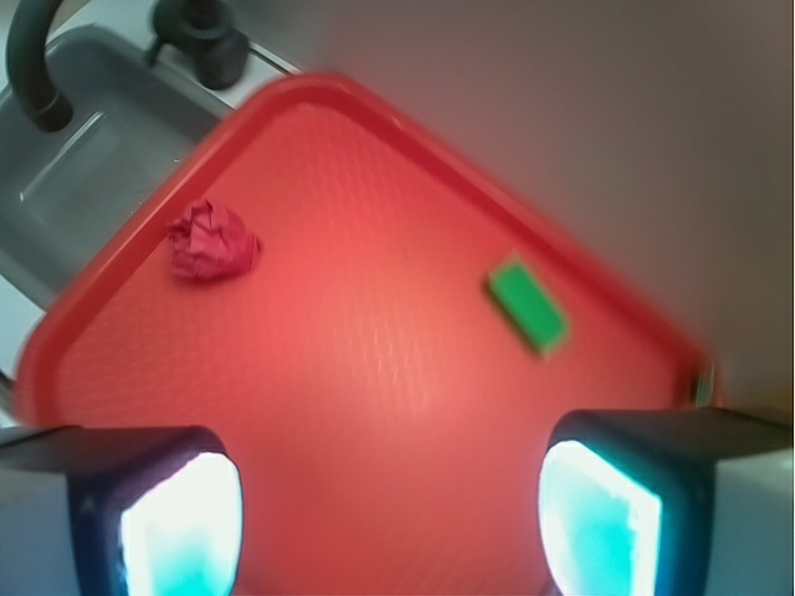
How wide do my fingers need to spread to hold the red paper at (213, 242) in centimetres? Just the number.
4.6

